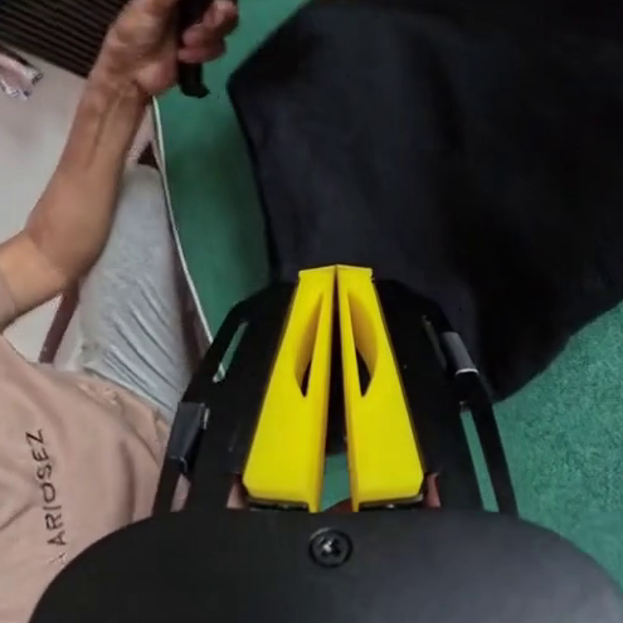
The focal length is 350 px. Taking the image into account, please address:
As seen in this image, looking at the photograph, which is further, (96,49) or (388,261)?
(96,49)

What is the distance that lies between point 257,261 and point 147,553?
0.918ft

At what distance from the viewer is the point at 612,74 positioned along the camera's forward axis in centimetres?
14.1

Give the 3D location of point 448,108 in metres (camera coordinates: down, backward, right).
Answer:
(-0.141, -0.211, 0.095)

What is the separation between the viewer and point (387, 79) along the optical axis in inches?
9.26

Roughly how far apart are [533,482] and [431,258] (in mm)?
151

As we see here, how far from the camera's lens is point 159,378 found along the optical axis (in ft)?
1.60

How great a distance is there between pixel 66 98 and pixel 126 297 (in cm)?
119.4

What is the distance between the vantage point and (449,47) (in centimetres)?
21.0

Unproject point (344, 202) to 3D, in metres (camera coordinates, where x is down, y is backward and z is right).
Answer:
(-0.079, -0.248, 0.023)

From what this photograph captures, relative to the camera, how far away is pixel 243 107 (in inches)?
11.12

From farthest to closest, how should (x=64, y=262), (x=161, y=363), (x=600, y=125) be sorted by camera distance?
(x=161, y=363) > (x=64, y=262) > (x=600, y=125)

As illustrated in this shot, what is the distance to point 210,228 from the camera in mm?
361

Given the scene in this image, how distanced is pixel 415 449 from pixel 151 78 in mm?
310

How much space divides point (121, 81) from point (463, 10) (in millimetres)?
288

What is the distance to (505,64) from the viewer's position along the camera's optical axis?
187mm

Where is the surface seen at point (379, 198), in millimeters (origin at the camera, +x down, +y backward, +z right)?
(-79, -236, 47)

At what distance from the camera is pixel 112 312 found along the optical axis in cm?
44.6

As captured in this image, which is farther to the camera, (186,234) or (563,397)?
(186,234)

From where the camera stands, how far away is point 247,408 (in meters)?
0.08

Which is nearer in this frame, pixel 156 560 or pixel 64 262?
pixel 156 560

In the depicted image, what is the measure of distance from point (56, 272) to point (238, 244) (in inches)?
9.73

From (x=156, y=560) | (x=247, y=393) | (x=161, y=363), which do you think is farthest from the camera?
(x=161, y=363)
